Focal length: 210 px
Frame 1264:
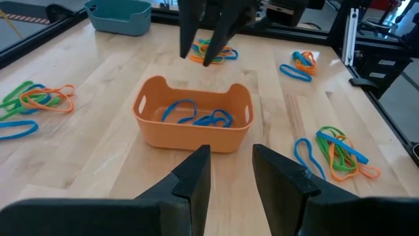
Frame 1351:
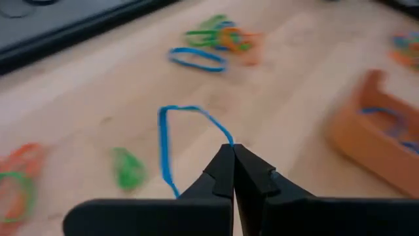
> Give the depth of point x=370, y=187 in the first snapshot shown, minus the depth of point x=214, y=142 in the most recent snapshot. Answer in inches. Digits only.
2.0
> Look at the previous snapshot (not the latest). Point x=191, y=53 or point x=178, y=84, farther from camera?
point x=191, y=53
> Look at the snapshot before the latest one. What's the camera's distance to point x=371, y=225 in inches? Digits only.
1.5
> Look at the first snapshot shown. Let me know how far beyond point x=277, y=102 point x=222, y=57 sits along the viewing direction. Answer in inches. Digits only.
3.8
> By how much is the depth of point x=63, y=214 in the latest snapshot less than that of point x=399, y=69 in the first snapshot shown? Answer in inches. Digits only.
18.0
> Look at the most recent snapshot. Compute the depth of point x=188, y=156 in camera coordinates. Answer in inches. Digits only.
8.5
